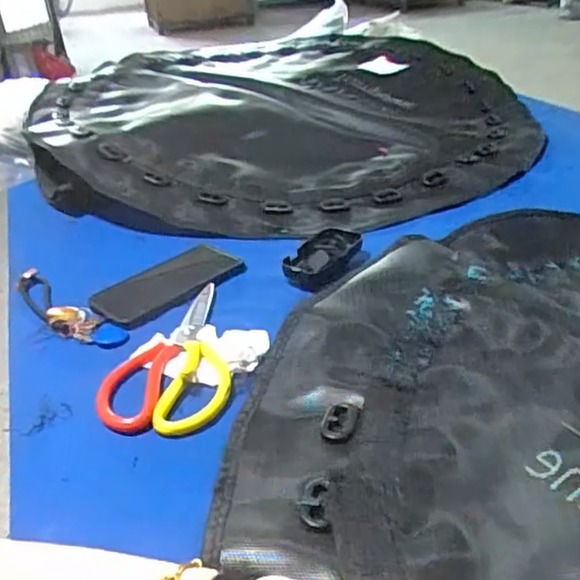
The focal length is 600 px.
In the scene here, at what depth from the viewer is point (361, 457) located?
431 mm

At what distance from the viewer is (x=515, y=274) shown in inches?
24.94

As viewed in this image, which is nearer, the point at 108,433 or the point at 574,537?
the point at 574,537

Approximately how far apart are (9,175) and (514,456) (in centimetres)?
91.1

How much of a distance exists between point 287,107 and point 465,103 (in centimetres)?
33.0

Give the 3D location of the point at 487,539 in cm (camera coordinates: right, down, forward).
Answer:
(12.2, 15.3, 37.1)

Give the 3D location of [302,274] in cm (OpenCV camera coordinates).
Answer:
(1.4, -1.6, 64.7)

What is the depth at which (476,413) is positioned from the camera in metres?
0.452

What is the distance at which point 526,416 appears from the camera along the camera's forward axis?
439 millimetres

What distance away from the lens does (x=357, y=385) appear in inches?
19.63

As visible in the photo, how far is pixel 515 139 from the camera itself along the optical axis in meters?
1.012

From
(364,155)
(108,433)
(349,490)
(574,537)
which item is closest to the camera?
(574,537)

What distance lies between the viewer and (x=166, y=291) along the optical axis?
0.651 m

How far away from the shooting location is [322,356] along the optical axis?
0.532 metres

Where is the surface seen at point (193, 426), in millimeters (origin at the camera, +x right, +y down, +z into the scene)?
(-77, 108, 477)

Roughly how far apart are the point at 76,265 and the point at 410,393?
1.979ft

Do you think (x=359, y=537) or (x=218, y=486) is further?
(x=218, y=486)

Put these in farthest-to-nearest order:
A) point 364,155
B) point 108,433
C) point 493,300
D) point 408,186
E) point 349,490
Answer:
point 364,155 → point 408,186 → point 493,300 → point 108,433 → point 349,490

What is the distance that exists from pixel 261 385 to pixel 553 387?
0.233 metres

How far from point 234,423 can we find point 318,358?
0.321 ft

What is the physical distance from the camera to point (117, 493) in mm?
440

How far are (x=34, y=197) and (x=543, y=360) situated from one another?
820mm

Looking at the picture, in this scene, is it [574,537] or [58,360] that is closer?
[574,537]
